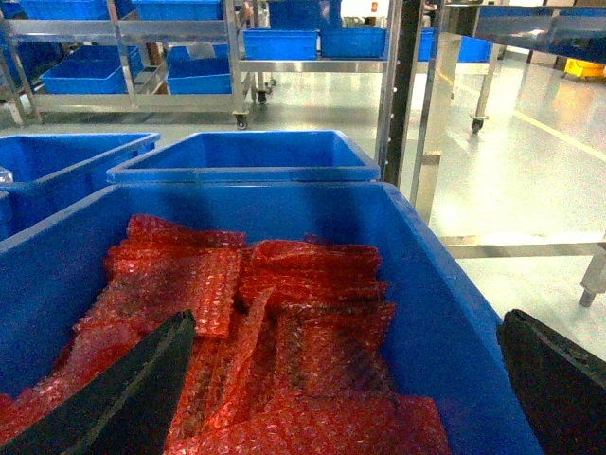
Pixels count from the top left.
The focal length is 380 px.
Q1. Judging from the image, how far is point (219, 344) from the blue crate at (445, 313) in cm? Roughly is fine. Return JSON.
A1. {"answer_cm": 19}

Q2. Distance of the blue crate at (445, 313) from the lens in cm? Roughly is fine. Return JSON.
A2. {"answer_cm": 25}

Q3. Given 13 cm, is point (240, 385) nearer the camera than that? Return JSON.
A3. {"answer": false}

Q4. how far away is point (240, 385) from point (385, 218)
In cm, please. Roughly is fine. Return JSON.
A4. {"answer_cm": 25}

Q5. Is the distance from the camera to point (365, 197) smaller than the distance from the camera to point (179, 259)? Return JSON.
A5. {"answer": false}

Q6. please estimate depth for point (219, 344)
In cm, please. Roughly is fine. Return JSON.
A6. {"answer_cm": 33}

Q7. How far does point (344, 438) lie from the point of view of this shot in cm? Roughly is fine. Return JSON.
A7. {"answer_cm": 21}

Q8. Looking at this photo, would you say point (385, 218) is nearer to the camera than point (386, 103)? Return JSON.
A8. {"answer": true}

